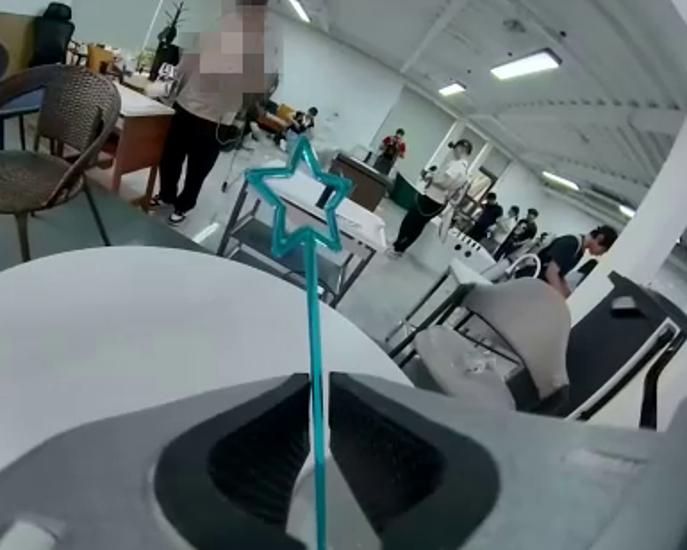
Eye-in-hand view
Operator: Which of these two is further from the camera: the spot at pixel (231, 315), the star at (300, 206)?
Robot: The star at (300, 206).
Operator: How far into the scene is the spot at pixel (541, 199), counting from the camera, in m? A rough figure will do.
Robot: About 4.87 m.
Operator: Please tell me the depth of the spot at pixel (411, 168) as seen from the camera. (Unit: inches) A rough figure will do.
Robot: About 206 in.
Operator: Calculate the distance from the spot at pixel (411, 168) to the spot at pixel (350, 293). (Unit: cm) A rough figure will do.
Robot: About 396 cm.
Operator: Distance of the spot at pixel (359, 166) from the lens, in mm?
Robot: About 3186 mm.
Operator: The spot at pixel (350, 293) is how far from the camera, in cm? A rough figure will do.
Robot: About 232 cm.
